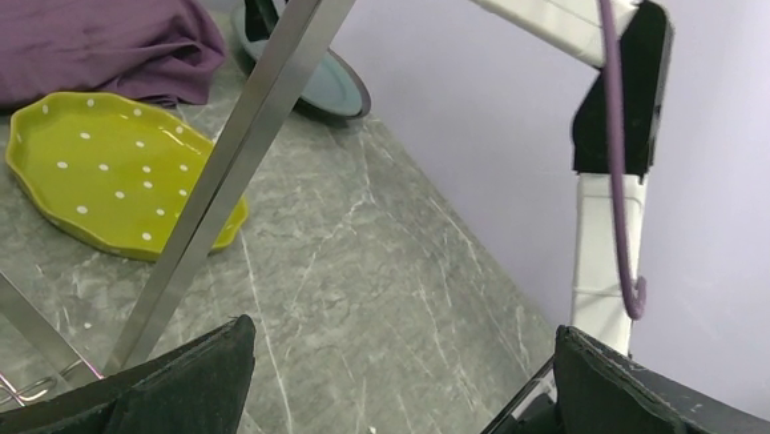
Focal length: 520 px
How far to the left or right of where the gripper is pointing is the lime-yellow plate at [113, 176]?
Left: 27.2 centimetres
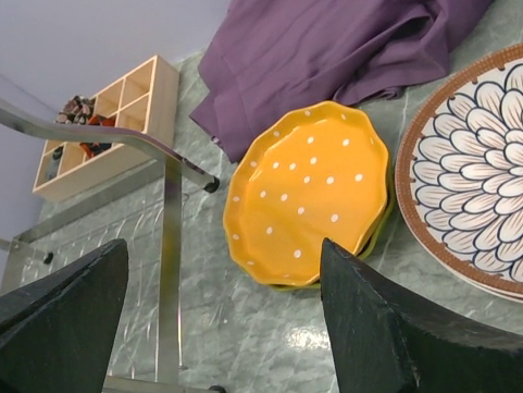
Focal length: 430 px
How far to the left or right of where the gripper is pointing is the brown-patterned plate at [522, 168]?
Right: 22.7 centimetres
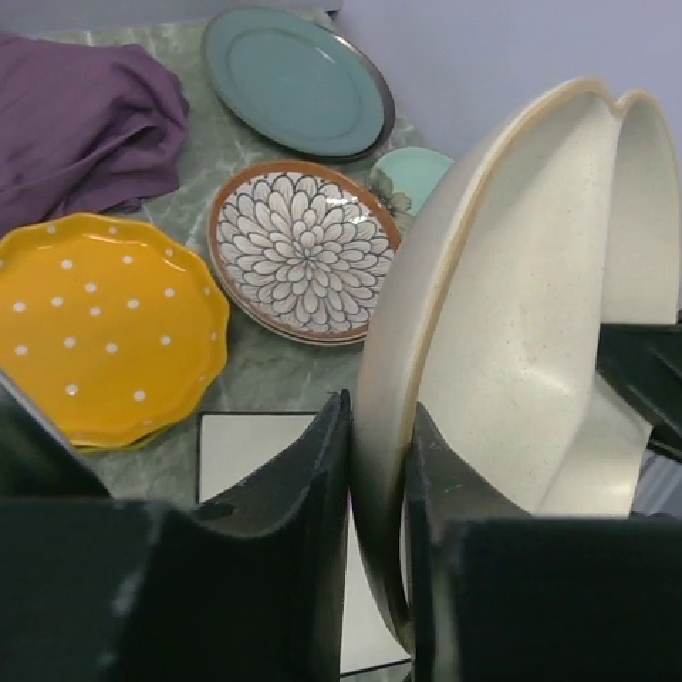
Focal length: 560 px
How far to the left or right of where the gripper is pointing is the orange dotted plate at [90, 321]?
Left: 25.1 centimetres
